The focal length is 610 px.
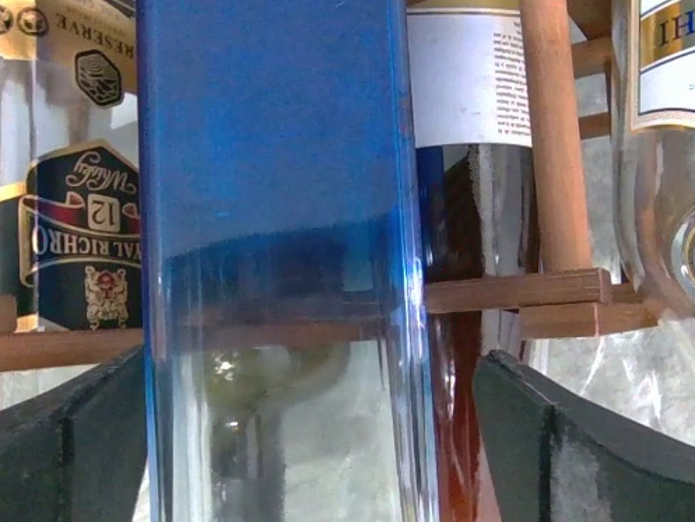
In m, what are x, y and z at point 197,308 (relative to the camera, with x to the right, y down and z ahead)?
(-0.030, 0.010, 0.122)

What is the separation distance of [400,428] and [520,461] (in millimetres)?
25

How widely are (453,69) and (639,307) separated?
100 mm

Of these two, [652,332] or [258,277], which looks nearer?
[258,277]

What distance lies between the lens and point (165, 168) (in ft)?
0.413

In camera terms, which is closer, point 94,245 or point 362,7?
point 362,7

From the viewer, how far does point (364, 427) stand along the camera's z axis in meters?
0.120

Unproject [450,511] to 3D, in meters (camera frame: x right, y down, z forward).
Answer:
(0.040, 0.097, 0.230)

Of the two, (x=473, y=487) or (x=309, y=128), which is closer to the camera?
(x=309, y=128)

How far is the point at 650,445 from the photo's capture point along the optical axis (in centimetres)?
8.2

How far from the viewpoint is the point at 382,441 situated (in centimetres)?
12.1

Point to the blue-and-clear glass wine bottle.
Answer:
(270, 164)

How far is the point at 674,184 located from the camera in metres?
0.169

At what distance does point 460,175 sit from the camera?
214mm

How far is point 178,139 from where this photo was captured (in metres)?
0.126

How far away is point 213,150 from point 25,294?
8.9 centimetres

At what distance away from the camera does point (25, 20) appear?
0.619ft

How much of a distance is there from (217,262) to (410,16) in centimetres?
13.6
